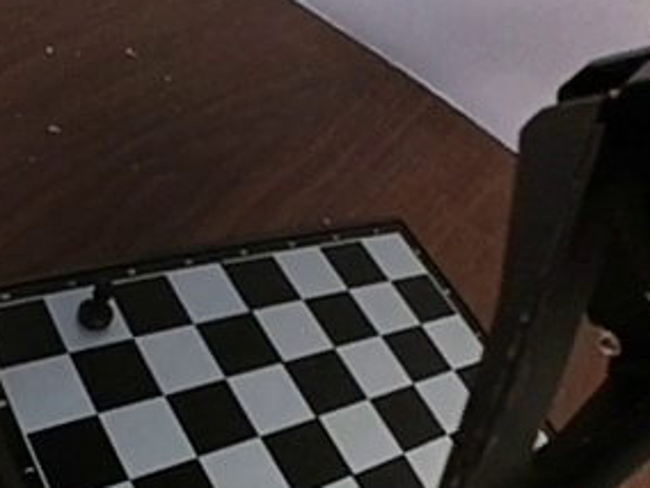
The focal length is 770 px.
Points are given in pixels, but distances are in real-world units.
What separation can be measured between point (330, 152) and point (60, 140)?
7.38 inches

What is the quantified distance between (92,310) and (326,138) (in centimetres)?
26.3

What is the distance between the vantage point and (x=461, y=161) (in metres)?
0.606

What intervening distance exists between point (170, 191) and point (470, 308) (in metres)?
0.197

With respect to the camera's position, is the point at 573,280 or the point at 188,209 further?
the point at 188,209

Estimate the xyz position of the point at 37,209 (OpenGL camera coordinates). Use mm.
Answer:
(-149, 21, -383)

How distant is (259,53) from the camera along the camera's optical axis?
0.592 m

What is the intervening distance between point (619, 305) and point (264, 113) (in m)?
0.418

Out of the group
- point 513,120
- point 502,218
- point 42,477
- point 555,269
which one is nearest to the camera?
point 555,269

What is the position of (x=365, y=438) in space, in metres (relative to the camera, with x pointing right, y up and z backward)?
(0.019, -0.089, -0.346)

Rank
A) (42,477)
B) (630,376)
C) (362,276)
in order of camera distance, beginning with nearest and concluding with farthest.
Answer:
1. (630,376)
2. (42,477)
3. (362,276)

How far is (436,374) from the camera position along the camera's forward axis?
0.395 m

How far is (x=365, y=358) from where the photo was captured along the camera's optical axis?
0.381m

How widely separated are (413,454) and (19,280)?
0.653 ft

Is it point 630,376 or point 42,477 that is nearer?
point 630,376

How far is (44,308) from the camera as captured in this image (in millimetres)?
320

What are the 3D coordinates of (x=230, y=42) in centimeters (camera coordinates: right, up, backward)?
(-7.2, 15.8, -58.7)

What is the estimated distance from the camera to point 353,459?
33.3cm

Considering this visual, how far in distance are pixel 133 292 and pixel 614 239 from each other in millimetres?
261

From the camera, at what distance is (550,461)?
0.376ft

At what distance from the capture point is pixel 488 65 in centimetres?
70.2

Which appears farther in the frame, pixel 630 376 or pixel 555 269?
pixel 630 376

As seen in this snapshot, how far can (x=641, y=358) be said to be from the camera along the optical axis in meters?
0.141
